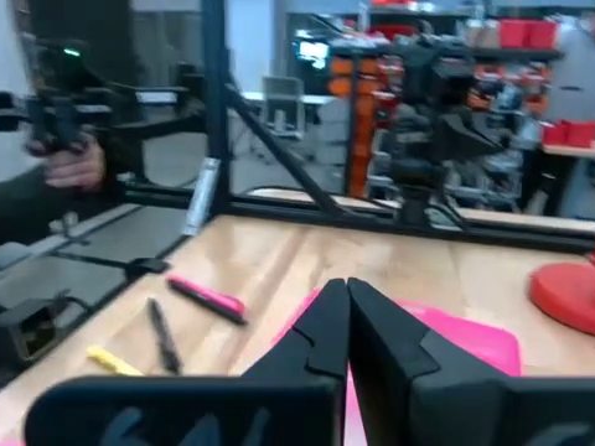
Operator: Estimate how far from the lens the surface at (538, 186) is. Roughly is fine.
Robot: I'd say 2005 mm.
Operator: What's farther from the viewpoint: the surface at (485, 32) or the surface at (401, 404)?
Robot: The surface at (485, 32) is the more distant one.
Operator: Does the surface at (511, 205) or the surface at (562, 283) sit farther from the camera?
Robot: Looks like the surface at (511, 205).
